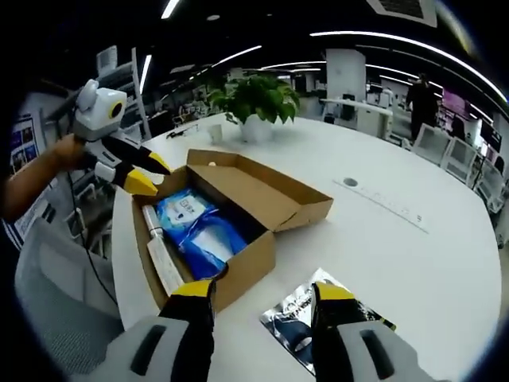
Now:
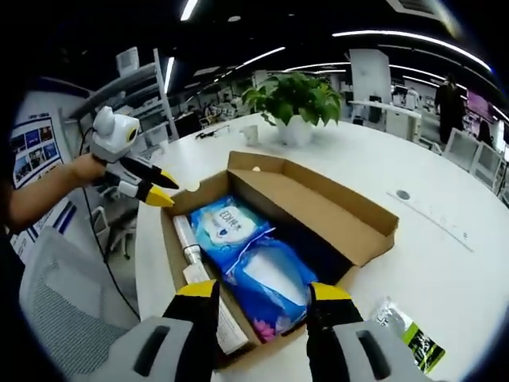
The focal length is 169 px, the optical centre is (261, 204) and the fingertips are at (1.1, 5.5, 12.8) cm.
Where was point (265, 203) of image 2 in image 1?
[213, 191]
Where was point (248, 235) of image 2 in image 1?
[198, 216]
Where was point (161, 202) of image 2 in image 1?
[140, 189]
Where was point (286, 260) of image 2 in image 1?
[224, 232]
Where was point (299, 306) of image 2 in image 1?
[224, 263]
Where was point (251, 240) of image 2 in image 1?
[198, 219]
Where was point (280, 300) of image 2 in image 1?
[214, 260]
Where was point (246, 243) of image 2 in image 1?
[195, 221]
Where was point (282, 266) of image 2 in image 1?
[220, 236]
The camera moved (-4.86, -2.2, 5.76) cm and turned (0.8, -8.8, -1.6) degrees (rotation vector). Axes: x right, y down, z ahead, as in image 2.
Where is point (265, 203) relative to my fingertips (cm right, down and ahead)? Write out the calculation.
Same point in image 1: (213, 191)
Lens distortion: too large to triangulate
Depth by eye ≈ 24.1 cm
Right of the camera = (x - centre x) · depth / focal length = (265 - 261) · 24.1 / 169 = 0.6 cm
Down from the camera = (y - centre y) · depth / focal length = (203 - 204) · 24.1 / 169 = -0.1 cm
From the fingertips = (right, down, depth) - fingertips = (0.6, -0.1, 24.1) - (1.1, 5.5, 12.8) = (-0.5, -5.6, 11.3) cm
Between the fingers? no
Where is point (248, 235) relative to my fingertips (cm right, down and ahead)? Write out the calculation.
Same point in image 1: (198, 216)
Lens distortion: too large to triangulate
Depth by eye ≈ 24.1 cm
Right of the camera = (x - centre x) · depth / focal length = (248 - 261) · 24.1 / 169 = -1.9 cm
Down from the camera = (y - centre y) · depth / focal length = (235 - 204) · 24.1 / 169 = 4.4 cm
From the fingertips = (right, down, depth) - fingertips = (-1.9, 4.4, 24.1) - (1.1, 5.5, 12.8) = (-3.0, -1.1, 11.3) cm
Between the fingers? no
